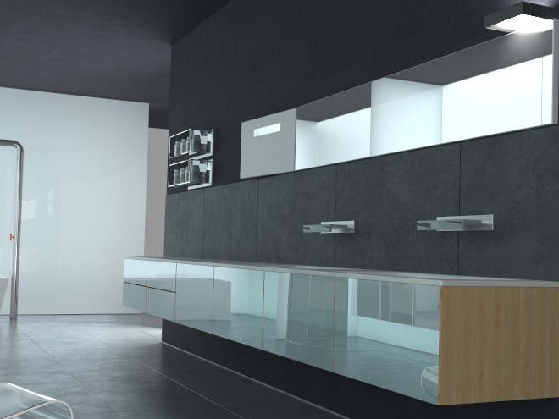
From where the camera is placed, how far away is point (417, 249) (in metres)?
4.75

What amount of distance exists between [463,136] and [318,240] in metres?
1.82

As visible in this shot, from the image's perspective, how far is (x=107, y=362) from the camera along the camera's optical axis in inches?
299

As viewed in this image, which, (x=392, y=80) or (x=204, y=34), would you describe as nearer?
(x=392, y=80)

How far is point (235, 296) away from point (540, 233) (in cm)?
236

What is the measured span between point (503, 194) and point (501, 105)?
18.9 inches

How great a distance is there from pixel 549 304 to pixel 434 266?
992 mm

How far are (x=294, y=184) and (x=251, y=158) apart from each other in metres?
0.76

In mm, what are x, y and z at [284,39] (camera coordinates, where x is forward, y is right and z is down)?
(6665, 39, -1503)

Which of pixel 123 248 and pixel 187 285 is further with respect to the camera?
pixel 123 248

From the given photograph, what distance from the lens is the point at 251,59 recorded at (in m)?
7.28

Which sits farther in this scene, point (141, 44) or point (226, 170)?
point (141, 44)

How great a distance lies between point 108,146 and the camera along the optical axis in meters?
13.1

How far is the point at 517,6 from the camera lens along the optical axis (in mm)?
3825

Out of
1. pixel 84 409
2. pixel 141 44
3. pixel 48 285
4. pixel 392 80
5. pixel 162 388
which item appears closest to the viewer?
pixel 392 80

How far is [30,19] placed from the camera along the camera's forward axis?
865 centimetres

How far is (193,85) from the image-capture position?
8.79 meters

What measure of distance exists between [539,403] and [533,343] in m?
0.40

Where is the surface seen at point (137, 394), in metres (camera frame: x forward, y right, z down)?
(6.03, -1.15, 1.50)

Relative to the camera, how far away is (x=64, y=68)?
432 inches

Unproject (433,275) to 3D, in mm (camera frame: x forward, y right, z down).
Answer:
(4454, 904, 390)

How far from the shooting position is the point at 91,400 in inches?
224

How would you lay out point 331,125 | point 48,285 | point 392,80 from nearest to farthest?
1. point 392,80
2. point 331,125
3. point 48,285
